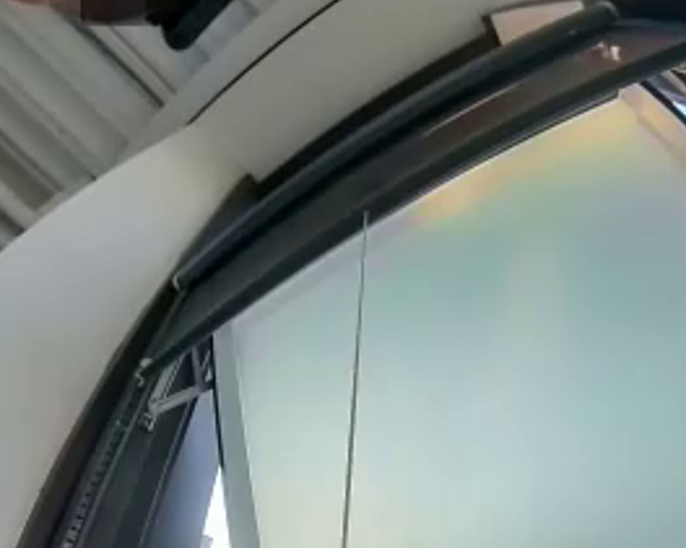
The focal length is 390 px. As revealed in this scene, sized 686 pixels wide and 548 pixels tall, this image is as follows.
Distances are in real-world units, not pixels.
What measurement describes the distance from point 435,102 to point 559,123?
7.79 inches

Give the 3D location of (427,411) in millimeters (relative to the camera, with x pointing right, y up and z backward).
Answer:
(109, -171, -472)

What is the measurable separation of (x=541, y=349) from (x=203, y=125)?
1286 mm

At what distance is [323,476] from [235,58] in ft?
4.424

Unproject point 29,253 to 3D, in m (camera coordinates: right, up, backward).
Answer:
(-0.502, 0.067, -0.562)

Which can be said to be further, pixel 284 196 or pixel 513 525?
pixel 284 196

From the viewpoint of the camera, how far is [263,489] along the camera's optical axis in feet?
1.731

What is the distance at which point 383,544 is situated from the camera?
40.0 cm

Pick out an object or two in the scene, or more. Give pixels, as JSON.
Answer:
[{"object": "cord", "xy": [352, 416]}]

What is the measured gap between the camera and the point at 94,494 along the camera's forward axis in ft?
1.204

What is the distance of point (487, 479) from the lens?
386 mm

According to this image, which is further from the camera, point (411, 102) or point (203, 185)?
point (203, 185)

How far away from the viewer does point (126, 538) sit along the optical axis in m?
0.369

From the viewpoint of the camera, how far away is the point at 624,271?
430mm

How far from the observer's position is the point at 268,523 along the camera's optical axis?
0.491m

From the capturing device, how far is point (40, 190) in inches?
67.80

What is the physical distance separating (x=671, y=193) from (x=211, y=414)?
2.486 feet

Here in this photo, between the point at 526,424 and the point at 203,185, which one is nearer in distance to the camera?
the point at 526,424
